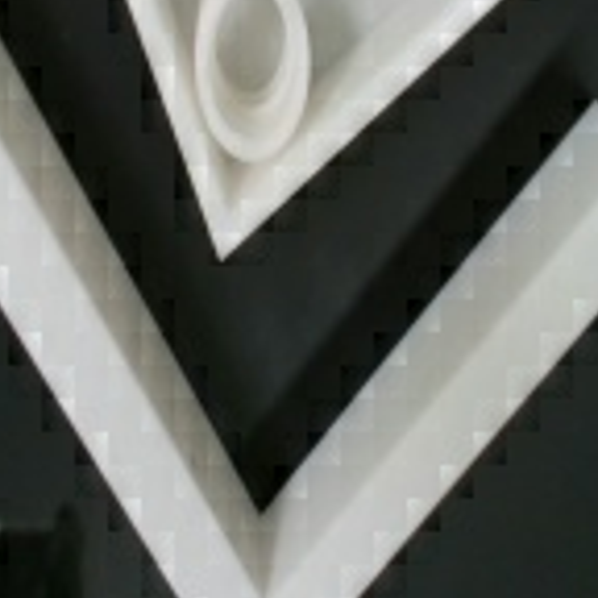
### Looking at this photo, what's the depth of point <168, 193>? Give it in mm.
220 millimeters

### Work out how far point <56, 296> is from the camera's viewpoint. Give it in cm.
19.5 centimeters

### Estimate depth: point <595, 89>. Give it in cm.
22.8 centimeters

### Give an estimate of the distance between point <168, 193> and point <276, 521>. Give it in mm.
79 millimeters

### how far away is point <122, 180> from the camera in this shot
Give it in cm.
21.7 centimeters

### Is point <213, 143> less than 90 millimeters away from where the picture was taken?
No

